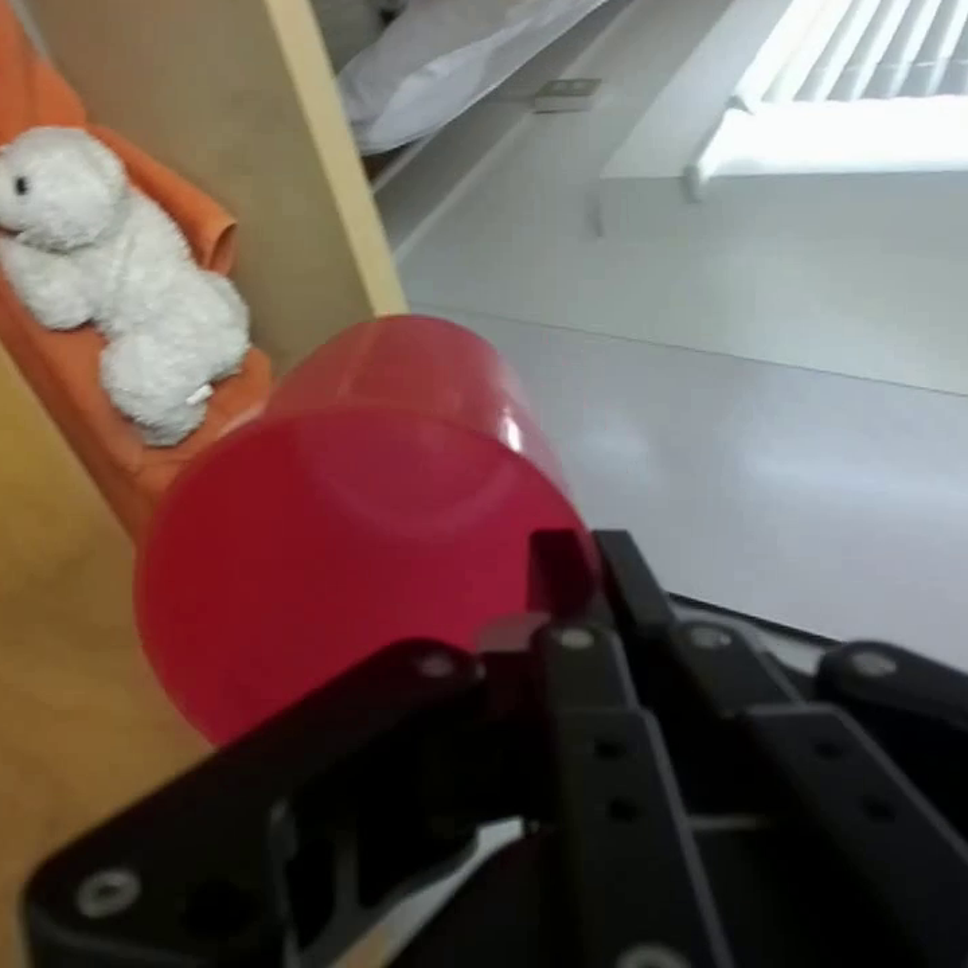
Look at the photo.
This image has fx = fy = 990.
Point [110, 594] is 0 inches above the table.
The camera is 12 inches above the table.
